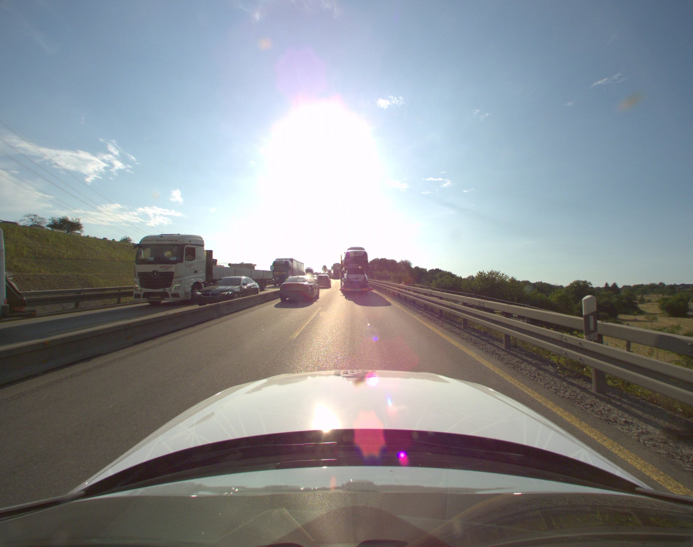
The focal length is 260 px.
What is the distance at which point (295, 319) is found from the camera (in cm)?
879

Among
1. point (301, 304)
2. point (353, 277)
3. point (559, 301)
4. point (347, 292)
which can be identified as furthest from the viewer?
point (559, 301)

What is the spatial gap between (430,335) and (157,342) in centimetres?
630

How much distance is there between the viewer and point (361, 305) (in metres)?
12.7

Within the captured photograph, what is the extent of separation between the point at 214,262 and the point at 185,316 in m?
9.33

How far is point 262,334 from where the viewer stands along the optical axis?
21.5ft

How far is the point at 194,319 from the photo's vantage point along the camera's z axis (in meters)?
7.98

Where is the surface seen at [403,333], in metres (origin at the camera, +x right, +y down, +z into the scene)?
(1.32, 1.55, 6.57)

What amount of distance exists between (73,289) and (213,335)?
9926 millimetres

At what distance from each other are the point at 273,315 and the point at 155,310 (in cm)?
581

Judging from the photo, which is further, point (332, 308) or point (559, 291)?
point (559, 291)

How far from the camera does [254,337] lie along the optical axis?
630cm

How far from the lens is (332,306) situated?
12.5m

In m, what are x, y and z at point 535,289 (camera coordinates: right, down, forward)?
(39.78, 3.83, 55.93)

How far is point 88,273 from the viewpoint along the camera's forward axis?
76.6m

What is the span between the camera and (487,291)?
174 feet

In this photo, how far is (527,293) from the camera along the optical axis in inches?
2010

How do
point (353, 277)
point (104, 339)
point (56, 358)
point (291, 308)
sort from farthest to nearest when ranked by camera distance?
point (353, 277)
point (291, 308)
point (104, 339)
point (56, 358)

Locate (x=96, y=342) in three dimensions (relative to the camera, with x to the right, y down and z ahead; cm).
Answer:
(-490, 133, 498)

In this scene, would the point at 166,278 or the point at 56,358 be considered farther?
the point at 166,278

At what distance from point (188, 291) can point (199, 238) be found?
3.13 metres

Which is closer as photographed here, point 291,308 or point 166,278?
point 291,308

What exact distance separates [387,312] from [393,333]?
3745 millimetres
